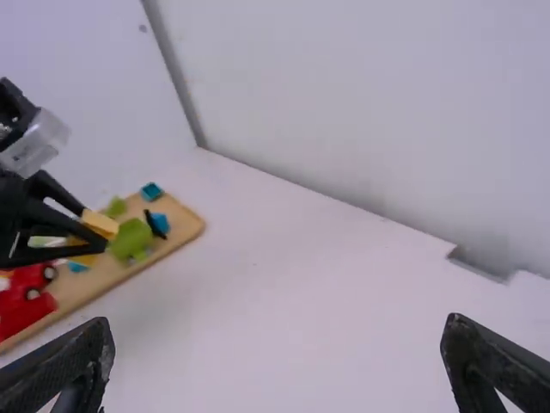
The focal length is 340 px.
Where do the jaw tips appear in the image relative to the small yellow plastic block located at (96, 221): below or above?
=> below
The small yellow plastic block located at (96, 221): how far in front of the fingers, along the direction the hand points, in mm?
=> around 191 mm
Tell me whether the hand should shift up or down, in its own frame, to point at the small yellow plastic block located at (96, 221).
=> down
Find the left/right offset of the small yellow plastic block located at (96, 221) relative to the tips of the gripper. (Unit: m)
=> 0.160 m left
